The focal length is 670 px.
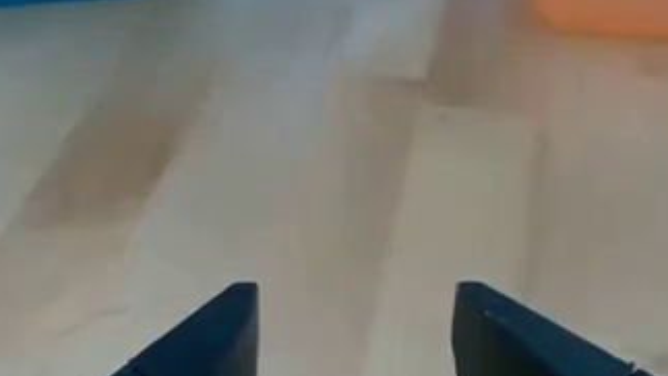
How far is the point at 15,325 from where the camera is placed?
0.221 metres

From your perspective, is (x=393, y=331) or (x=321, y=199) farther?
(x=321, y=199)

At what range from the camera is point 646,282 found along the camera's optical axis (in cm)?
23.8

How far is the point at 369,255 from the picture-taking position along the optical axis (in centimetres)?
24.4

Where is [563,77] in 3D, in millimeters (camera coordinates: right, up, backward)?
(104, 50, -313)

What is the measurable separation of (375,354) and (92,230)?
0.382ft

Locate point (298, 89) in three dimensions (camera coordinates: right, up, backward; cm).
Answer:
(-1.6, 4.4, -30.4)

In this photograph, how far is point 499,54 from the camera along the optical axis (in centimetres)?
32.3

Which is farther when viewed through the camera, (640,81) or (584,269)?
(640,81)

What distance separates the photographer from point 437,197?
263 mm

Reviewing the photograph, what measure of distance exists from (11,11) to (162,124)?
0.421 feet

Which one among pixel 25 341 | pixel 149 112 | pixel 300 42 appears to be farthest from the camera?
pixel 300 42

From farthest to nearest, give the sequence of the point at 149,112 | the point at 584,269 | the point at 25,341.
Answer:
the point at 149,112, the point at 584,269, the point at 25,341

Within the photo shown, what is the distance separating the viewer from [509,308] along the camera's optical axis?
98 mm

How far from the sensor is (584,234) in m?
0.251

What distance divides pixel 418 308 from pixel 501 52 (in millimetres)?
151

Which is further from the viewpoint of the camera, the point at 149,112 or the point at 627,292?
the point at 149,112

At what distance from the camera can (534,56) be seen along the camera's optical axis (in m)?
0.322

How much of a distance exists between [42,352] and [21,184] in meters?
0.080

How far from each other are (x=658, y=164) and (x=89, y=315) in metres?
0.226

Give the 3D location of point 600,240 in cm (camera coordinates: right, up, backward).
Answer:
(9.7, -1.9, -24.9)

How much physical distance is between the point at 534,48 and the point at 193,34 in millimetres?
166

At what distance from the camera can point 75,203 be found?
0.845 feet
